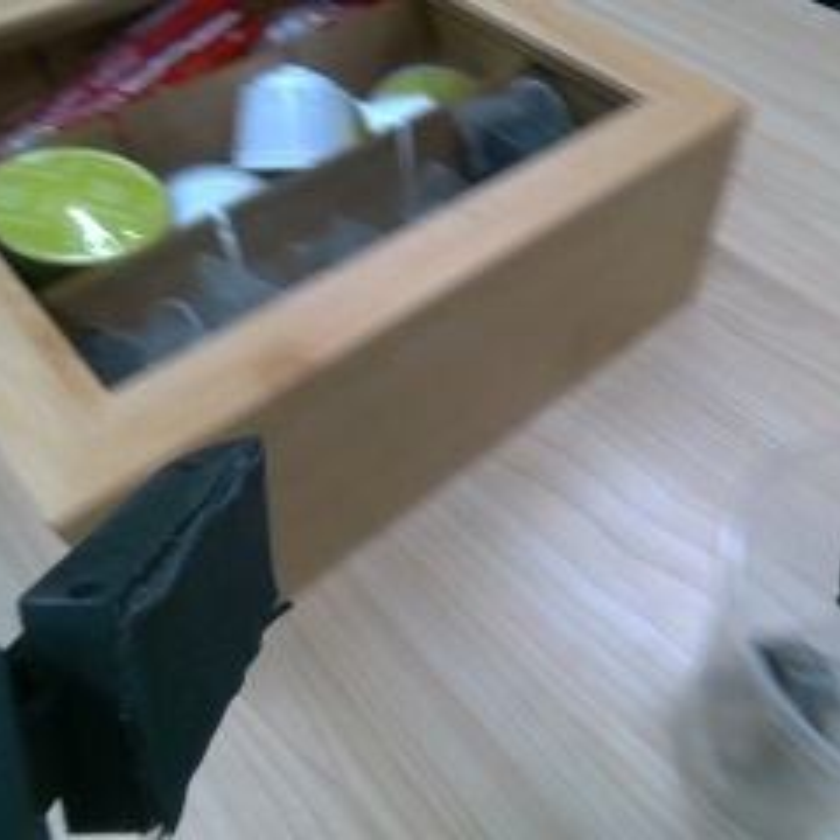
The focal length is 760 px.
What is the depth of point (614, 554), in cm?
24.0
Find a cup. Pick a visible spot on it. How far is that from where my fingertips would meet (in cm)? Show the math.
Where the fingertips would meet: pixel (556, 464), depth ≈ 11.2 cm
Cup: pixel (299, 120), depth ≈ 26.2 cm
Forward = object depth − fingertip depth = 26.2 − 11.2 = 15.0 cm
Right of the fingertips ≈ -7.7 cm
Down from the fingertips ≈ -11.0 cm
Distance = √(forward² + right² + down²) = √(15.0² + (-7.7)² + (-11.0)²) = 20.1 cm
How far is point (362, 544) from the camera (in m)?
0.238
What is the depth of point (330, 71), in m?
0.297
